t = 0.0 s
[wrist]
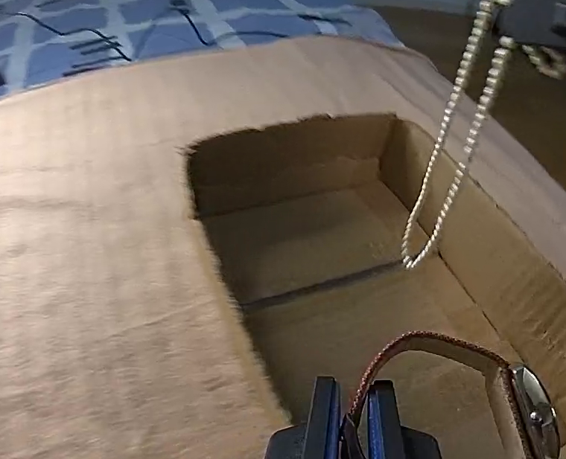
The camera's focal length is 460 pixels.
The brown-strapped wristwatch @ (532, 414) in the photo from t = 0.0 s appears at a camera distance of 10.9 centimeters.
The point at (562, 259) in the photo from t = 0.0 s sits 33.4 centimeters from the camera.
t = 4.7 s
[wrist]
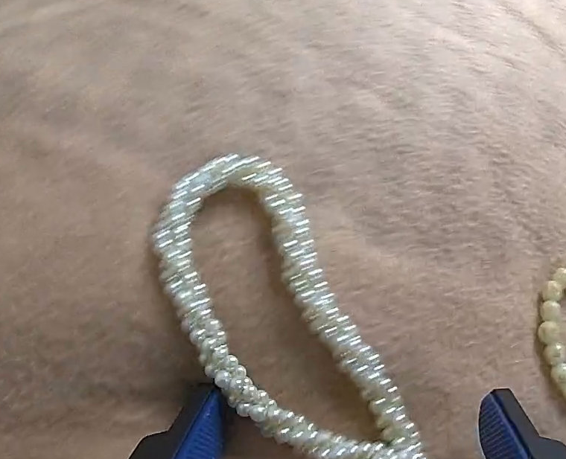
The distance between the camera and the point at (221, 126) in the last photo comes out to 14.1 centimeters.
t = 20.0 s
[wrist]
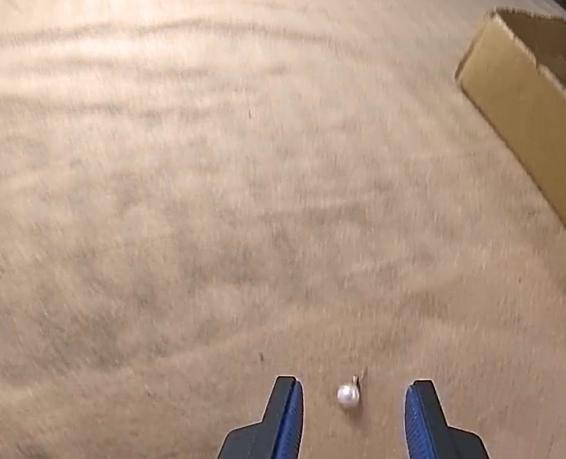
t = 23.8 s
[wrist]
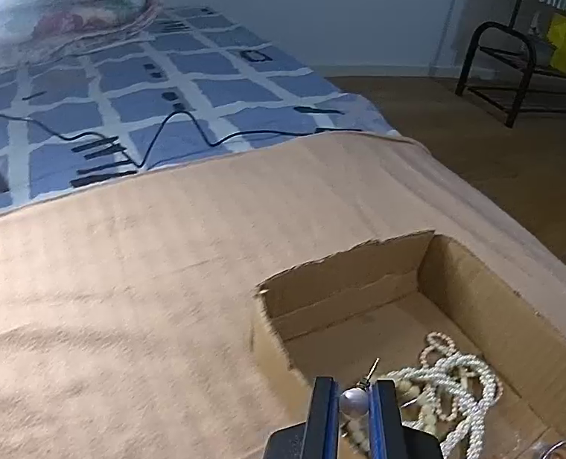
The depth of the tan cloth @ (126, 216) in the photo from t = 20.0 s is 20.3 centimeters.
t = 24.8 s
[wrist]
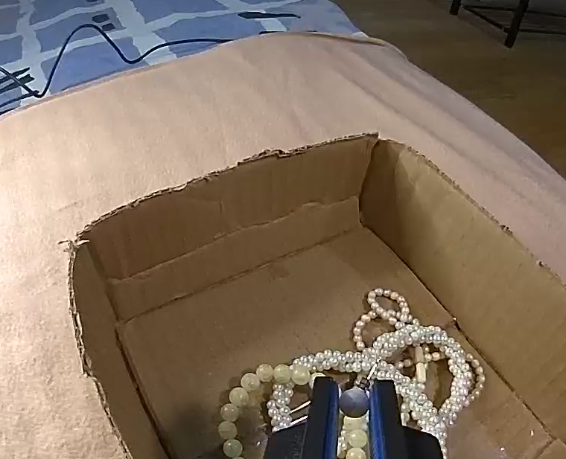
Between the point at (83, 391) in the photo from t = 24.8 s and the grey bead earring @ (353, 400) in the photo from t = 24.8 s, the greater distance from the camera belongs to the point at (83, 391) in the photo from t = 24.8 s.
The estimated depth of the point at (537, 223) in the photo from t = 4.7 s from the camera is 14.8 centimeters.
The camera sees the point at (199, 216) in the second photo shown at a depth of 13.0 centimeters.
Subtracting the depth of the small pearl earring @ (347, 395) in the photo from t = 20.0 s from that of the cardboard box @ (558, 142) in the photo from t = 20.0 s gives 6.4 centimeters.
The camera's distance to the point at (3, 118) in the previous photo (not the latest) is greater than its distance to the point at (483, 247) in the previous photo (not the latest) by 19.2 centimeters.
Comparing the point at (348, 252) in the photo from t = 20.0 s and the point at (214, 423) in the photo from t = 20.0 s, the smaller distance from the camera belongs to the point at (214, 423) in the photo from t = 20.0 s.
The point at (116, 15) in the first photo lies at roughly 64.0 centimeters from the camera.
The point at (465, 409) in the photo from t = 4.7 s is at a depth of 12.0 centimeters.
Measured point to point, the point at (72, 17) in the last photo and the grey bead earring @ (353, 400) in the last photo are 69.1 centimeters apart.
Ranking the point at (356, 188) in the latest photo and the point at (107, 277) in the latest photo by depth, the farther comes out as the point at (356, 188) in the latest photo.
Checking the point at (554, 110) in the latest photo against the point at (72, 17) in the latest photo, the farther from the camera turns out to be the point at (554, 110) in the latest photo.
